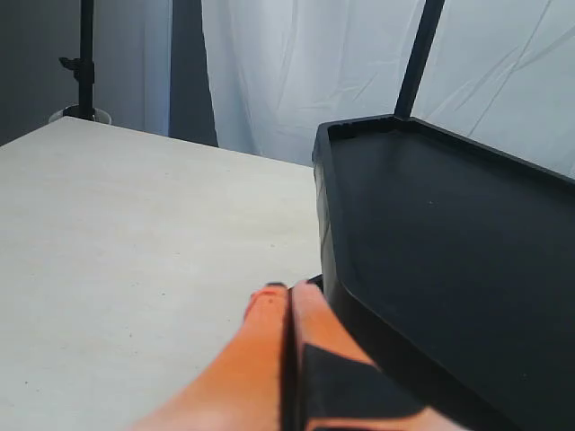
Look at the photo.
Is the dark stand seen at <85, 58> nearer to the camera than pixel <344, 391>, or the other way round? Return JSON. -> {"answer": "pixel <344, 391>"}
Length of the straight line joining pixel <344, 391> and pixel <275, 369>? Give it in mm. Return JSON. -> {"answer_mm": 13}
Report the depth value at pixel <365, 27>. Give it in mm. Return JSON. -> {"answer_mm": 843}
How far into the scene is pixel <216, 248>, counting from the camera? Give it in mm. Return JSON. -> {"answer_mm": 492}
